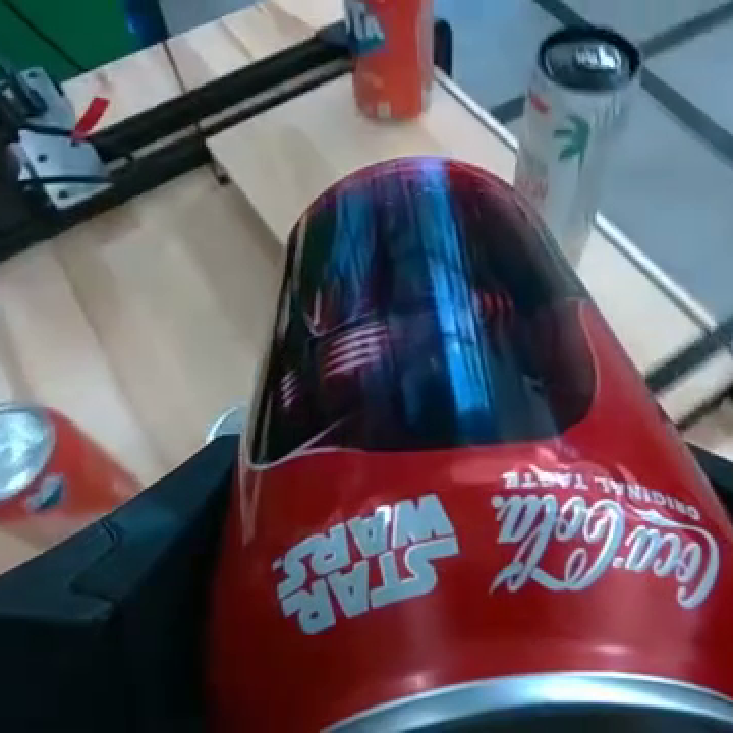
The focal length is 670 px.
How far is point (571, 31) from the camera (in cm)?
35.5
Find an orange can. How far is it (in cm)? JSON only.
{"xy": [391, 74], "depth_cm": 50.4}
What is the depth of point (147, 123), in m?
0.595
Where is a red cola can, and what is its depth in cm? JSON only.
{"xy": [487, 569], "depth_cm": 5.5}
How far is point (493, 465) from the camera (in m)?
0.061
